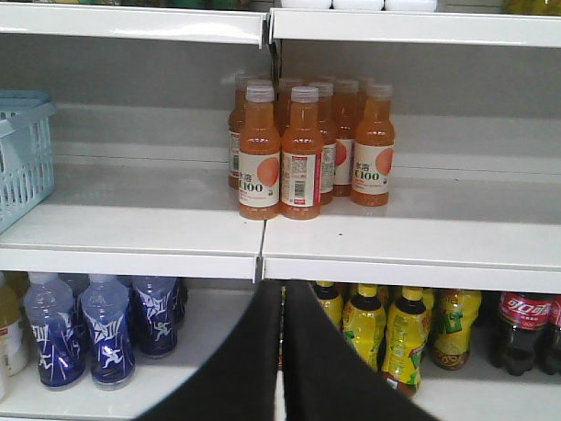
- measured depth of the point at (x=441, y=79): 83.6 centimetres
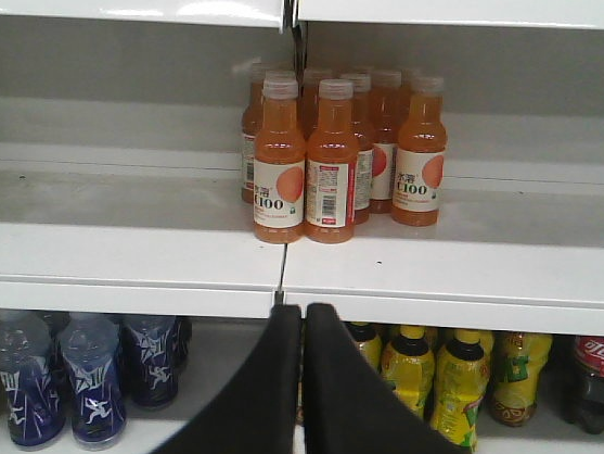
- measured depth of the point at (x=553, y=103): 81.4 centimetres
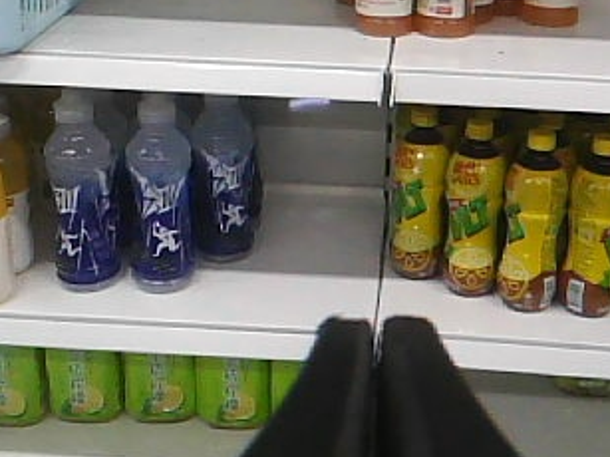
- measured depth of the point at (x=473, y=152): 103.5 centimetres
